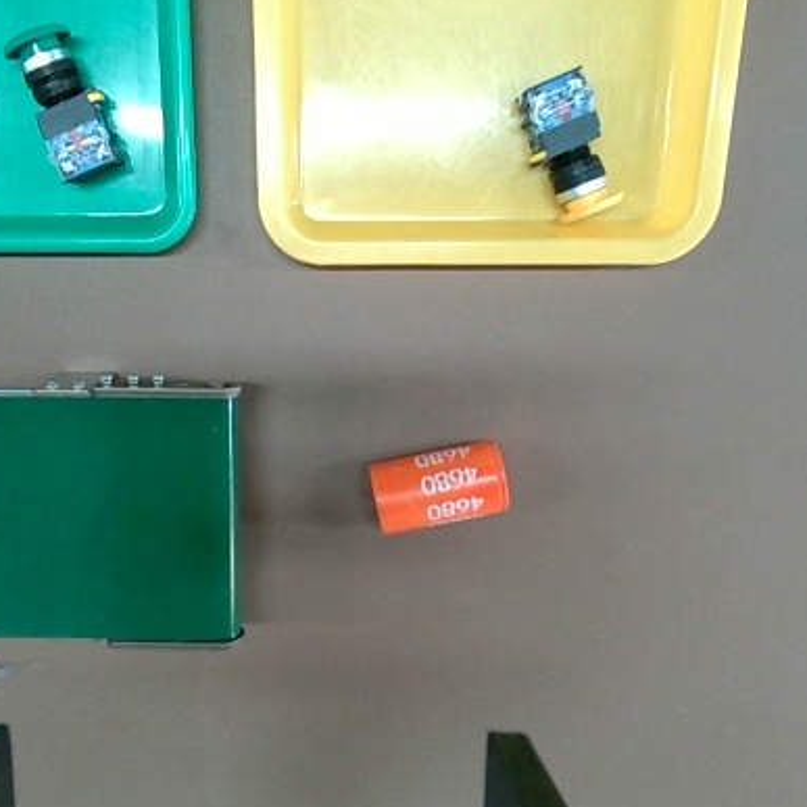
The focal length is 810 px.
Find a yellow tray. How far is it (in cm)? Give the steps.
Location: (395, 59)
Opposite edges: (257, 109), (730, 109)
Span in the image = 730 - 257 = 473 px
Physical span ≈ 26.5 cm
Distance = focal length · physical span / span in the image = 810 · 26.5 / 473 = 45.4 cm
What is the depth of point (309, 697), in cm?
58.1
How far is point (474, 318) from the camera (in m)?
0.506
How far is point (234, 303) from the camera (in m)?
0.504
